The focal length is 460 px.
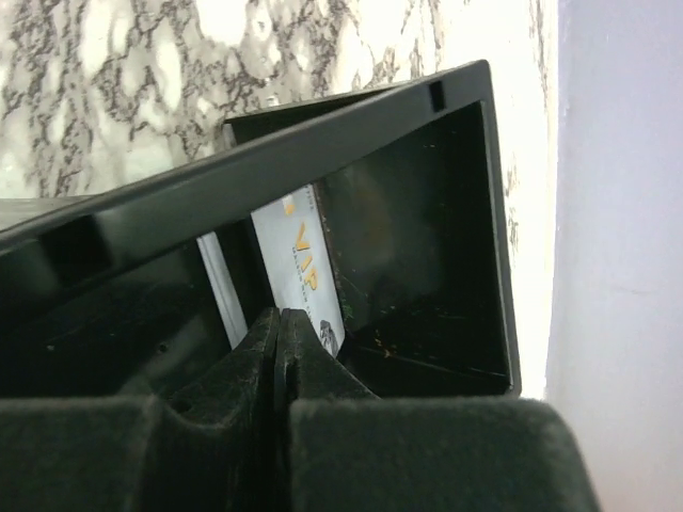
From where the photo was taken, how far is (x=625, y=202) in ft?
1.396

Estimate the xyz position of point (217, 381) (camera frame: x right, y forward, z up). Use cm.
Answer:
(-2.3, 8.5, -2.3)

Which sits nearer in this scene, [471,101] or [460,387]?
[471,101]

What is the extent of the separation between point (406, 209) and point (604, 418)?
1.366ft

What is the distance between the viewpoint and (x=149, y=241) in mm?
73

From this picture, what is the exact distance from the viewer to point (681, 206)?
400 millimetres

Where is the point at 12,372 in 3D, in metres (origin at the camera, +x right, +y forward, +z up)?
(-0.084, 0.110, -0.030)

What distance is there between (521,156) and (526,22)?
10.1cm

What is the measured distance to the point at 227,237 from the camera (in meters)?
0.159

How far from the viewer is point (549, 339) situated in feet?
1.565

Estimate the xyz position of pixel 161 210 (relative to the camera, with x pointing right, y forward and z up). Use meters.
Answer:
(-0.029, 0.074, 0.007)

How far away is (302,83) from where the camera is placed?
0.187 m

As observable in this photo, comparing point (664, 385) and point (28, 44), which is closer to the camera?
point (28, 44)

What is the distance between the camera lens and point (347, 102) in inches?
5.19

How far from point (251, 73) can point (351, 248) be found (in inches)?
3.09

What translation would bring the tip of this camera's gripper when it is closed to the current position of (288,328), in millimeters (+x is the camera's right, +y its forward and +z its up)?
(5, -27, 0)

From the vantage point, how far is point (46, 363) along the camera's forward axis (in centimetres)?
11.7

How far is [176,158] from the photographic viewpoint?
0.146m

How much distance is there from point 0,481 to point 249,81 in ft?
0.523

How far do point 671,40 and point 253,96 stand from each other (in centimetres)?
38.0

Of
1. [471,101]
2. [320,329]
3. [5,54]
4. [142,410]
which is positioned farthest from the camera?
[320,329]

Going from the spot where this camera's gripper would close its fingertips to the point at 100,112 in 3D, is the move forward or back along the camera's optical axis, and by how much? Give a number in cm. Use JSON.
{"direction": "back", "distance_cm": 2.1}

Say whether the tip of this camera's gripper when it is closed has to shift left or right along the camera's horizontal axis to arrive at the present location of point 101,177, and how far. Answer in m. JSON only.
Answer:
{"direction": "left", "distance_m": 0.050}

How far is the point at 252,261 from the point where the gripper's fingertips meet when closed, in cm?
3.1

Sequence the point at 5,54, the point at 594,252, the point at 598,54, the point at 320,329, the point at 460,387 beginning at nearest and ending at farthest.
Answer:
the point at 5,54 < the point at 460,387 < the point at 320,329 < the point at 598,54 < the point at 594,252

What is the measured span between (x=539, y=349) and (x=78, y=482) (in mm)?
476
